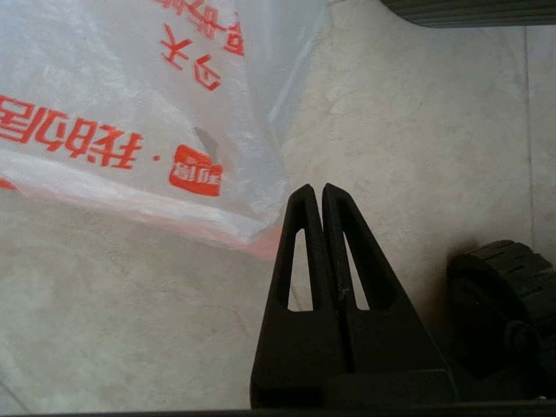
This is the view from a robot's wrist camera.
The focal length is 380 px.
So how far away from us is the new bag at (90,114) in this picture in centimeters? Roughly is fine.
25 cm
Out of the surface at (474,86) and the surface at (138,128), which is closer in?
the surface at (138,128)
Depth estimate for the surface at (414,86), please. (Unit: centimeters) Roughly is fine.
37 cm
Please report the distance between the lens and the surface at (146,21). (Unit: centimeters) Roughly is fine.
23 cm
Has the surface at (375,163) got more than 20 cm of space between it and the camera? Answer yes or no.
yes
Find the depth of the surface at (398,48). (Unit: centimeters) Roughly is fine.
36 cm
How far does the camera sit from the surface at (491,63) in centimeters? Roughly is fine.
39 cm
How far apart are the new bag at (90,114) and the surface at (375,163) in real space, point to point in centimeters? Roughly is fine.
26 cm
